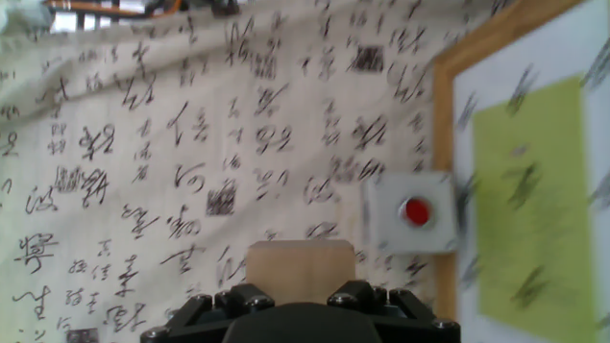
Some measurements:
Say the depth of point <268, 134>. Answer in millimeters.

482

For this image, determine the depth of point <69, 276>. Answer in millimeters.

466

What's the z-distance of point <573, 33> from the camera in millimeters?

296

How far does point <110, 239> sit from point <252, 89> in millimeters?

223

